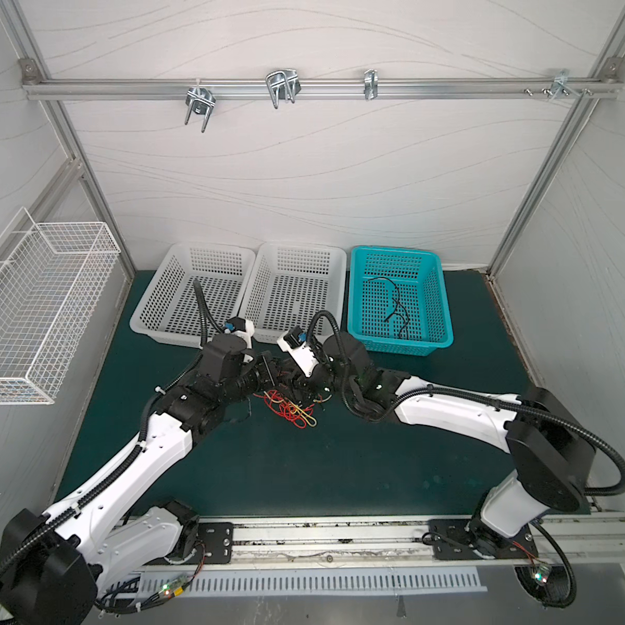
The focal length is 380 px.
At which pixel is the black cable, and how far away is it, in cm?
(399, 303), 115.9 cm
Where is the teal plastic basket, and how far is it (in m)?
(399, 299), 1.166 m
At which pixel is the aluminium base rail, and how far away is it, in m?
(286, 536), 0.766 m
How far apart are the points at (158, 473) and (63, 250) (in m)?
0.570
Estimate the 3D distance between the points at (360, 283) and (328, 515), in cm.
67.3
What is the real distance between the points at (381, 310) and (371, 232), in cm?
24.6
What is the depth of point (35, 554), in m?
0.439
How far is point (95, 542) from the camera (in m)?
0.424
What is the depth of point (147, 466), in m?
0.480
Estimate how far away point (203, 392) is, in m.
0.605
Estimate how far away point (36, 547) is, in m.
0.440
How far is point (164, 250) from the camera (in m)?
1.162
